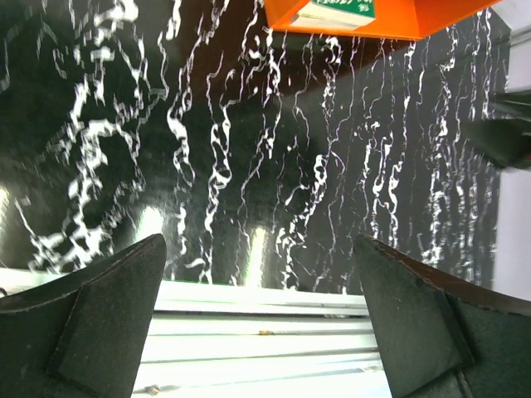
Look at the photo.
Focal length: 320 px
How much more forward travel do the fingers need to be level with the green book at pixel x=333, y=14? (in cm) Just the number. 39.5
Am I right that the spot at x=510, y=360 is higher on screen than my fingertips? no
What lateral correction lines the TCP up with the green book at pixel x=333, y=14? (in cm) 8.9 to the right
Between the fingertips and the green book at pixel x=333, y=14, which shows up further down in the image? the fingertips
